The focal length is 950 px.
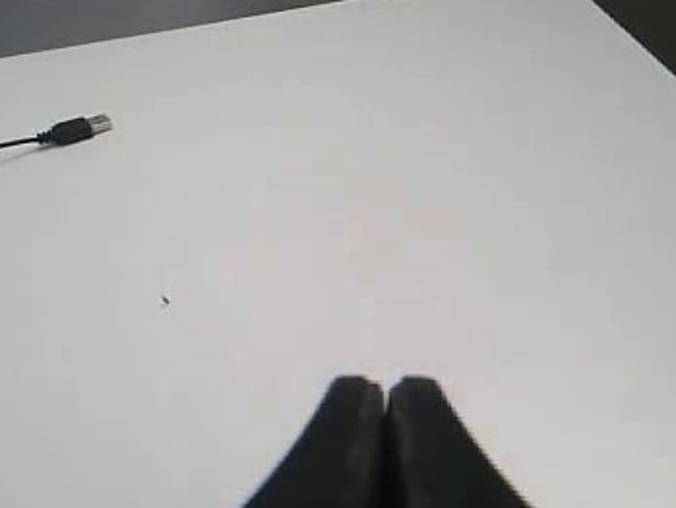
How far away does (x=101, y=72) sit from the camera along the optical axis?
0.620 meters

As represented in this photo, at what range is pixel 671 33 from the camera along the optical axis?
2204 mm

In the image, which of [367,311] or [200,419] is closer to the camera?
[200,419]

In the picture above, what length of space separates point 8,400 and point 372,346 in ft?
0.468

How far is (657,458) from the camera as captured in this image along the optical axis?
0.319 metres

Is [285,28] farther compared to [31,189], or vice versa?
[285,28]

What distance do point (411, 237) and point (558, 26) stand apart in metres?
0.245

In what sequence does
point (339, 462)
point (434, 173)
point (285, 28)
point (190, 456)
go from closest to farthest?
point (339, 462) < point (190, 456) < point (434, 173) < point (285, 28)

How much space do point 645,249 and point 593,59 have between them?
0.634ft

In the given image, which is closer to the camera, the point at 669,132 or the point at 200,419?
the point at 200,419

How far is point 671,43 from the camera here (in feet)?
7.112

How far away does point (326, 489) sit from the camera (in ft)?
0.286

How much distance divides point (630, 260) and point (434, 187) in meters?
0.107

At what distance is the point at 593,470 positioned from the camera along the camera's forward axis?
318 millimetres

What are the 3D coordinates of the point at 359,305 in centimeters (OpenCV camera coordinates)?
(0.9, 2.2, 40.1)

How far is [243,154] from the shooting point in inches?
20.32

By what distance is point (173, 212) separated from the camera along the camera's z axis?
47.5cm

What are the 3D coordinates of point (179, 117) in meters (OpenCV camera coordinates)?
(-0.092, -0.080, 0.558)

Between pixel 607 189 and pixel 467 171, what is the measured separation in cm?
6.9

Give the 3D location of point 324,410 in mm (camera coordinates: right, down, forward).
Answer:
(-1, 17, 105)

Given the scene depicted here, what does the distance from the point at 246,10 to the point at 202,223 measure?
0.660m

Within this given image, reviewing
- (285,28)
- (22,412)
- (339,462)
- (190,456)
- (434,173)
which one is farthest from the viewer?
(285,28)

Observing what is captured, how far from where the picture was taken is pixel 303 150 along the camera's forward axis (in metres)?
0.511
